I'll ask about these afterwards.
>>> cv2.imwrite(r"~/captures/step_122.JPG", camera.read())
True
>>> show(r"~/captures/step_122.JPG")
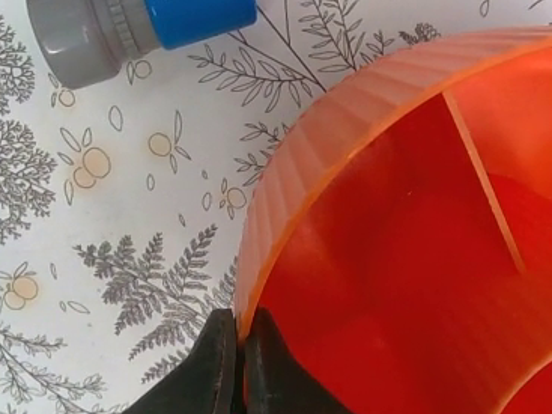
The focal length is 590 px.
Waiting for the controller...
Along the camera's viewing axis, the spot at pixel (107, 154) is 212 mm out.
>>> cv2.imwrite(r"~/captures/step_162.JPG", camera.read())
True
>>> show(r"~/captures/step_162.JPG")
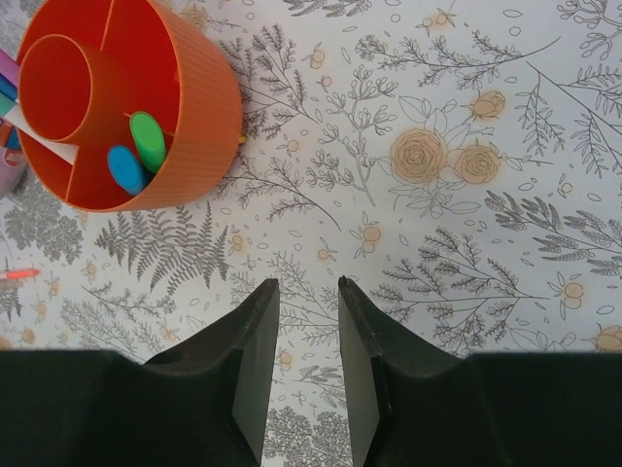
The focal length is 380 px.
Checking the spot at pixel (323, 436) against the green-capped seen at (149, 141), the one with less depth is the green-capped seen at (149, 141).
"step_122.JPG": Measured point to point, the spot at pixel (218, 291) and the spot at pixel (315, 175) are 122 mm apart.
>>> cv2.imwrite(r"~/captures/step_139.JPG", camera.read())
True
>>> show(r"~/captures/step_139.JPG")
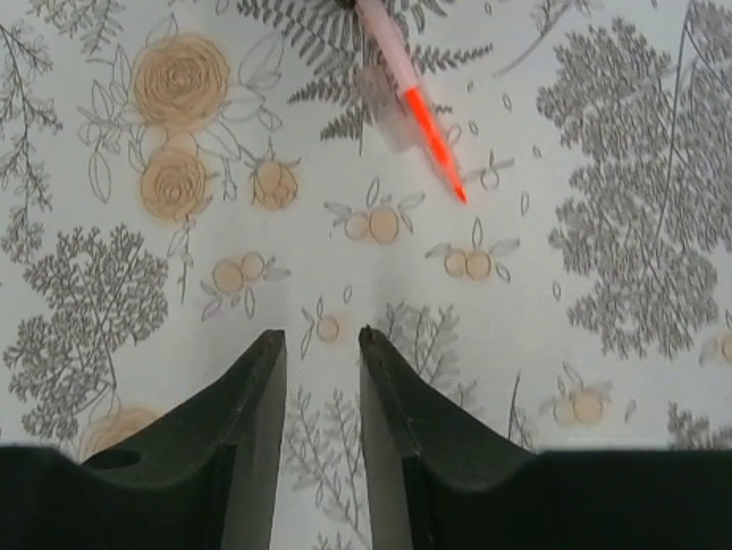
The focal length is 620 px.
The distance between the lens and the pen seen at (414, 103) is 225 mm.
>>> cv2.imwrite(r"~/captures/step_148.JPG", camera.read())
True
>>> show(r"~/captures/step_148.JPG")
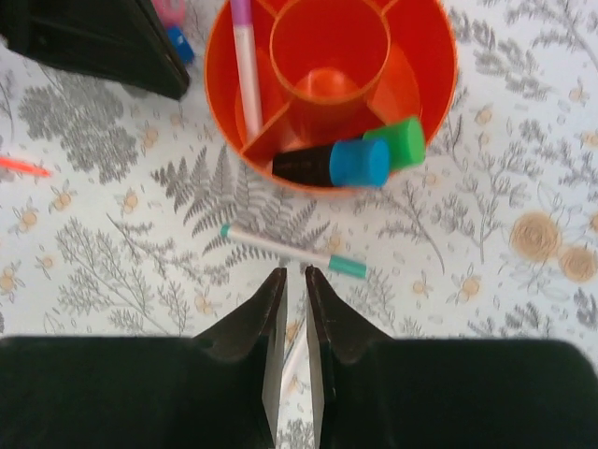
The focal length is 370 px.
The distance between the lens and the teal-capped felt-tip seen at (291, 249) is 298 mm.
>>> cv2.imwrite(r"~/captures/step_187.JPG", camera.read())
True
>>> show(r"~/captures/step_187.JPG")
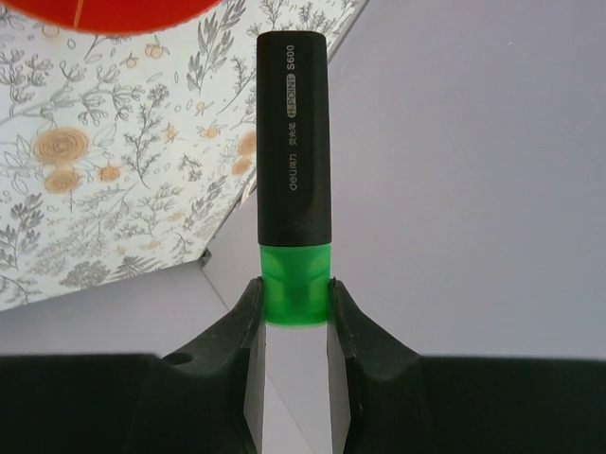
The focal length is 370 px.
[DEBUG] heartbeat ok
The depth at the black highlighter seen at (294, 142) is 125 mm.
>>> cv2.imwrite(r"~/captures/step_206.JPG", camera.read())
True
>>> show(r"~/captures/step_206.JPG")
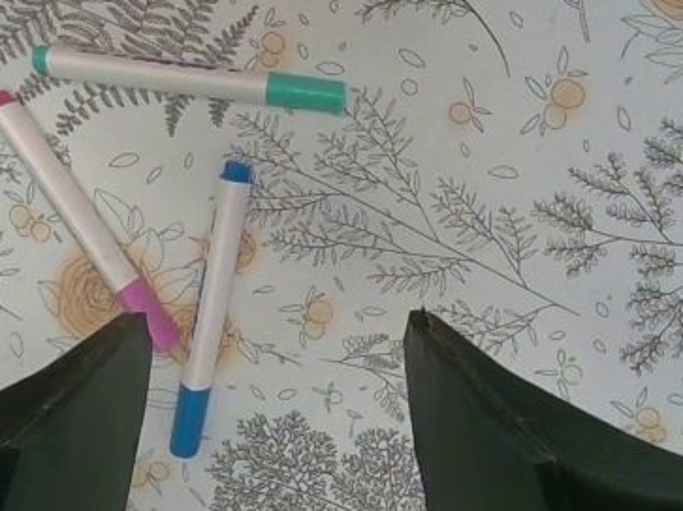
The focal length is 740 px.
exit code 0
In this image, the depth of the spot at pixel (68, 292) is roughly 300 mm.
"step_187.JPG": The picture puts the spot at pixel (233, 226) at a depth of 602 mm.
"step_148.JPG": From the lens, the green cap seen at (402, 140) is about 191 mm away.
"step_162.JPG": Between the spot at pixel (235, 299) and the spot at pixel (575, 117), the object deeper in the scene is the spot at pixel (235, 299).
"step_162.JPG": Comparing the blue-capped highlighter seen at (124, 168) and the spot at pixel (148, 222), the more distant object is the spot at pixel (148, 222).
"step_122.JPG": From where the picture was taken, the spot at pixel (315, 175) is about 122 mm away.
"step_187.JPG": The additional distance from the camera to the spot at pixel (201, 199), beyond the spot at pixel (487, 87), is 133 mm.
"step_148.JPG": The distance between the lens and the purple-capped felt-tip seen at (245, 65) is 228 mm.
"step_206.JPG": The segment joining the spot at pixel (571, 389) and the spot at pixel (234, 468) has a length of 144 mm.
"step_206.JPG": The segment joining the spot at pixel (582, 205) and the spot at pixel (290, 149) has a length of 118 mm.
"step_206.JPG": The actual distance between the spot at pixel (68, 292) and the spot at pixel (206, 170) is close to 77 mm.
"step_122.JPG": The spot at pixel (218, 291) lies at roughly 232 mm from the camera.
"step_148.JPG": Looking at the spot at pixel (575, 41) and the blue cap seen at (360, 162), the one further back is the spot at pixel (575, 41).
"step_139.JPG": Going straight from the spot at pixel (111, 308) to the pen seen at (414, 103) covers 137 mm.
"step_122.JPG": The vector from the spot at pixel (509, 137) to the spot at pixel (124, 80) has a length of 132 mm.
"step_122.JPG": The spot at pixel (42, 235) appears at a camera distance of 220 mm.
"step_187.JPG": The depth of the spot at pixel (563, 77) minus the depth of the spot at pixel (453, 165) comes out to -75 mm.
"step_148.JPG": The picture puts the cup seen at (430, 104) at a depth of 235 mm.
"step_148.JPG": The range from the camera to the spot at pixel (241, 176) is 312 mm.
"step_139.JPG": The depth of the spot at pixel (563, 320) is 222 mm.
